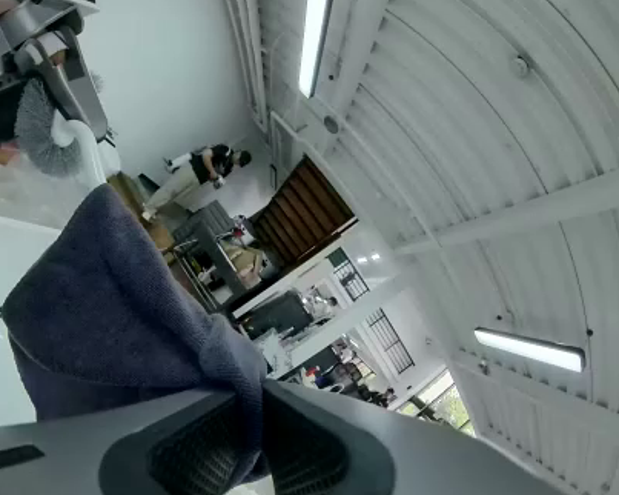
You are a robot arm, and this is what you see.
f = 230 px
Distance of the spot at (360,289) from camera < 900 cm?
Yes.
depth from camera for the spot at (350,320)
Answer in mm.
Seen from the camera, the spot at (350,320) lies at a depth of 3025 mm.
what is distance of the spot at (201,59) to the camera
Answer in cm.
The spot at (201,59) has a depth from the camera of 227.0 cm.
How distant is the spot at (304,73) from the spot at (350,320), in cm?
Taking depth into account, the spot at (350,320) and the spot at (304,73) are 285.4 cm apart.
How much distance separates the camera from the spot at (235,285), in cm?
The distance from the camera to the spot at (235,285) is 276.6 cm.
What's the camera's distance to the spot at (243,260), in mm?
From where the picture was taken, the spot at (243,260) is about 2896 mm away.
